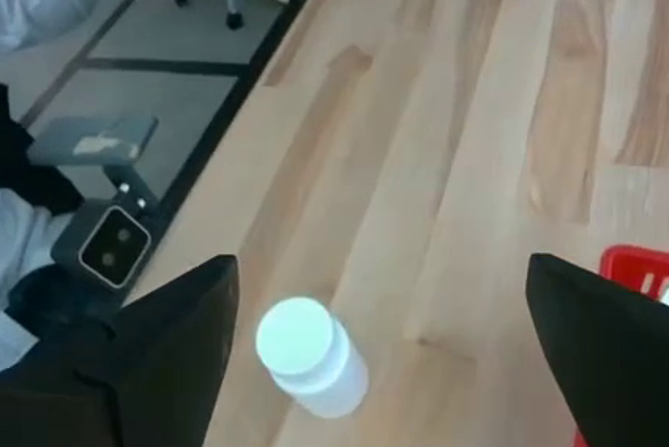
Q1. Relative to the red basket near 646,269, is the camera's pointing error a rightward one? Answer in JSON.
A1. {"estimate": "no"}

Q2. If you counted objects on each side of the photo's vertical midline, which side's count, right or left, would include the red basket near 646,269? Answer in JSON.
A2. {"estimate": "right"}

